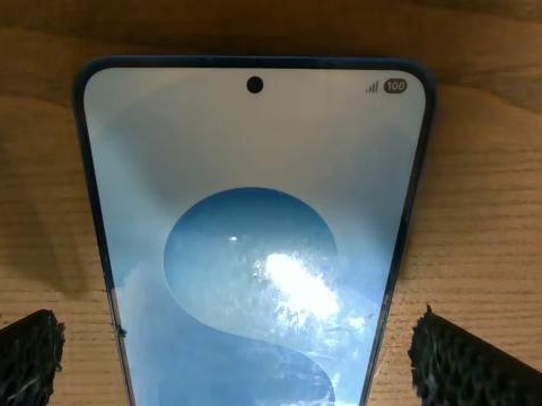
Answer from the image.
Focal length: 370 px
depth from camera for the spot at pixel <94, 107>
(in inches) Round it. 3 inches
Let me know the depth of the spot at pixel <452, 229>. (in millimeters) 103 millimeters
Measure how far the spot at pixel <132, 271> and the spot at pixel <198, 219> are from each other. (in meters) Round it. 0.02 meters
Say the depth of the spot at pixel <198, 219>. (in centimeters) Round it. 9 centimeters
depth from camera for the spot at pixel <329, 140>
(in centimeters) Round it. 8 centimeters
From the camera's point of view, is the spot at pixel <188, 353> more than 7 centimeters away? yes
